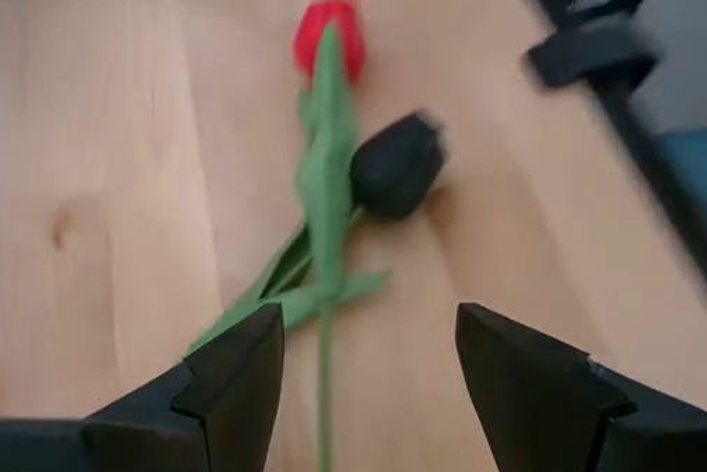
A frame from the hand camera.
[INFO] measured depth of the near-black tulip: 18 centimetres
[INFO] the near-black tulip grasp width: 3 centimetres
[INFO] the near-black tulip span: 4 centimetres
